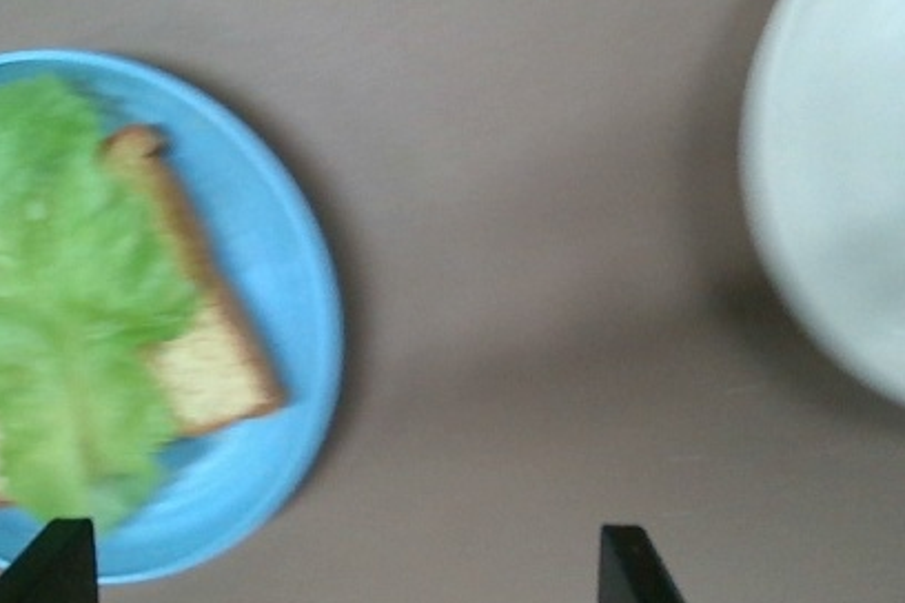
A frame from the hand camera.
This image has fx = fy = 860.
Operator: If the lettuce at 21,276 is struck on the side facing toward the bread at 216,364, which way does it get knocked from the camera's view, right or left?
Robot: left
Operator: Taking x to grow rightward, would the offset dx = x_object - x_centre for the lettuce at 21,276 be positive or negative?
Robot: negative
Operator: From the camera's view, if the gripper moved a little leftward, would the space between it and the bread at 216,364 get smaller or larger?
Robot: smaller
